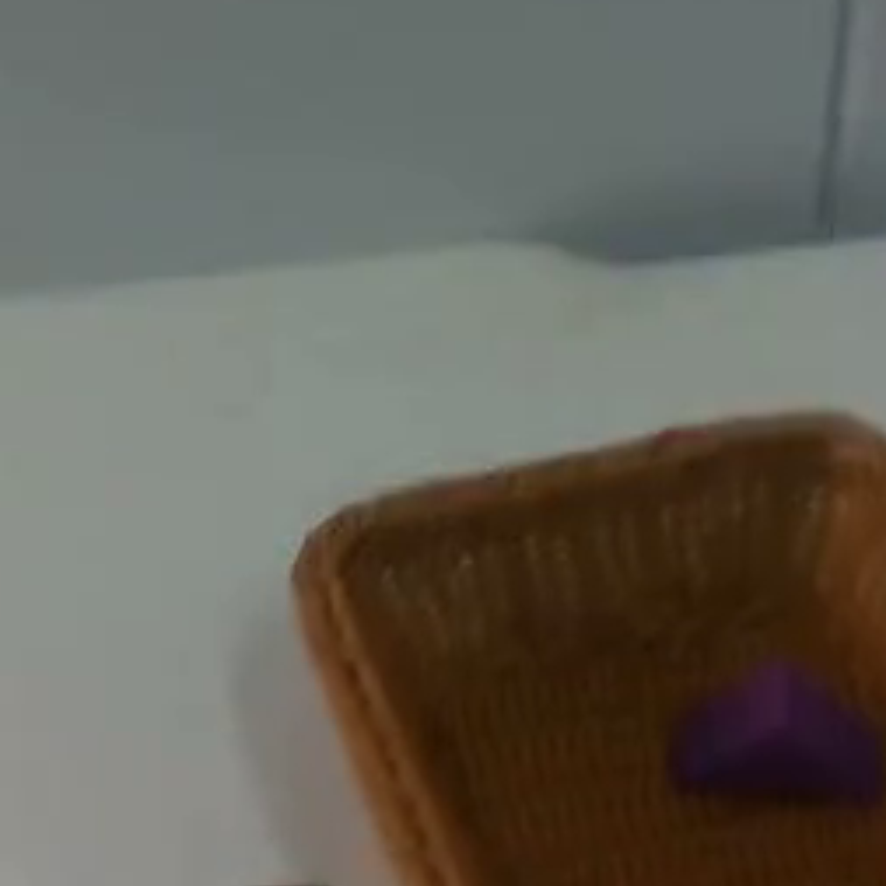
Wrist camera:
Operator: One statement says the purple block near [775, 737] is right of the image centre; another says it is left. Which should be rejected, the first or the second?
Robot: The second
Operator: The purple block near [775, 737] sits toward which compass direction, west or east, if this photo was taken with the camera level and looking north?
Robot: East
